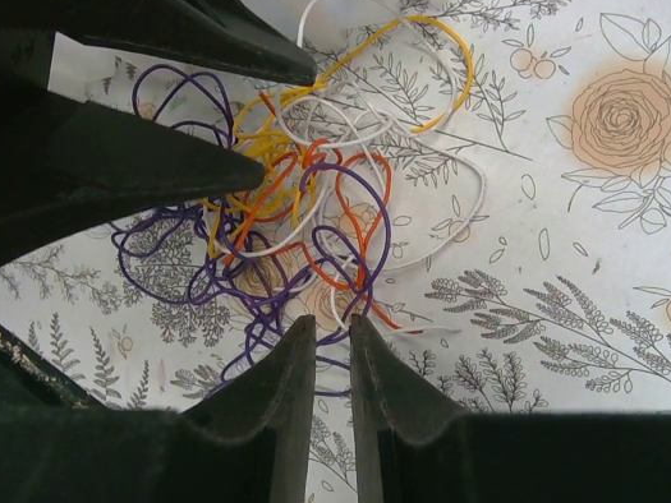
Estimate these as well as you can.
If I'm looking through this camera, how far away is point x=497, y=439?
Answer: Its depth is about 0.032 meters.
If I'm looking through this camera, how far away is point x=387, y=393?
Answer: Its depth is about 0.086 meters.
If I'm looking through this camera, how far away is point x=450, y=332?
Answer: Its depth is about 0.215 meters.
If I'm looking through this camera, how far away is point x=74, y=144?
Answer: Its depth is about 0.150 meters.
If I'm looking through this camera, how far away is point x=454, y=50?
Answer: Its depth is about 0.223 meters.
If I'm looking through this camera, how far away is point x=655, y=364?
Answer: Its depth is about 0.188 meters.
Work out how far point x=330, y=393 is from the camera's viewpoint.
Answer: 0.228 meters, roughly.
